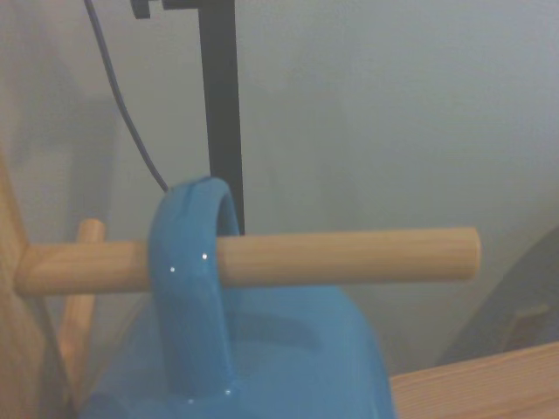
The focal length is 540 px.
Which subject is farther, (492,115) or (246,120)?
(492,115)

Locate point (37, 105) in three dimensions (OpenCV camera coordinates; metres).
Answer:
(-0.249, -0.111, 0.560)

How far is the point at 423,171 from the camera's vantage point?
73.7cm

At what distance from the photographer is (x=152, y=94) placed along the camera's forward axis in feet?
1.891

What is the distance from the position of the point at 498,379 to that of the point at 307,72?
14.45 inches

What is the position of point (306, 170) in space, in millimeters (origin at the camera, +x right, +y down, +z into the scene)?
(36, -53, 682)

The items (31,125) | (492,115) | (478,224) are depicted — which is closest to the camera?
(31,125)

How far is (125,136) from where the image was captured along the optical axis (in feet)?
1.982

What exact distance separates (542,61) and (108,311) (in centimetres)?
64.8

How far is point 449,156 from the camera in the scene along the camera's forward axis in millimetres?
736

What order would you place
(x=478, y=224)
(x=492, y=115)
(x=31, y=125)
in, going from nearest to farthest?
(x=31, y=125) → (x=492, y=115) → (x=478, y=224)

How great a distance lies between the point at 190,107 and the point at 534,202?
56.1 cm

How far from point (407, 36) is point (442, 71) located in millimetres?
72

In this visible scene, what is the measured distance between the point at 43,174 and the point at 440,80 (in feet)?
1.570

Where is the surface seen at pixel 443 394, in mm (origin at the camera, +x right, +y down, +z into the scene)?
(139, 153, 454)

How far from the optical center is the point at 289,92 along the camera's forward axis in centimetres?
61.3

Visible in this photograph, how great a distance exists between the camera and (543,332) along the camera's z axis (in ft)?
3.340

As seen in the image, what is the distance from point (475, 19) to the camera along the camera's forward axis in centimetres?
62.5

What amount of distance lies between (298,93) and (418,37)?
152mm

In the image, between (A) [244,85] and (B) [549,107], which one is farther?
(B) [549,107]

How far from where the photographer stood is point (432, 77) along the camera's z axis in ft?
2.146

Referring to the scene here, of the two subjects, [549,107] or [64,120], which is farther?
[549,107]

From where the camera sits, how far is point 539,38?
665 millimetres
